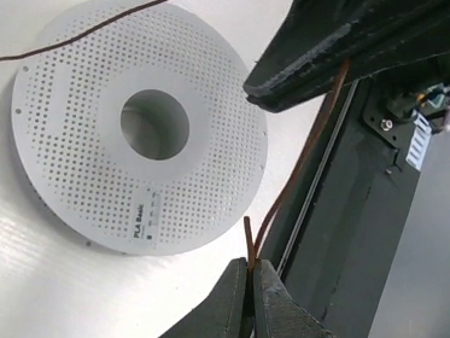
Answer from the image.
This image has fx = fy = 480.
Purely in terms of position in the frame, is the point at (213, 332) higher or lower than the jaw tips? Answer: lower
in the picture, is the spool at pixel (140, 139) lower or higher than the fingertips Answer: higher
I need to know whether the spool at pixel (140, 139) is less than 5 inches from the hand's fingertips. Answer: no
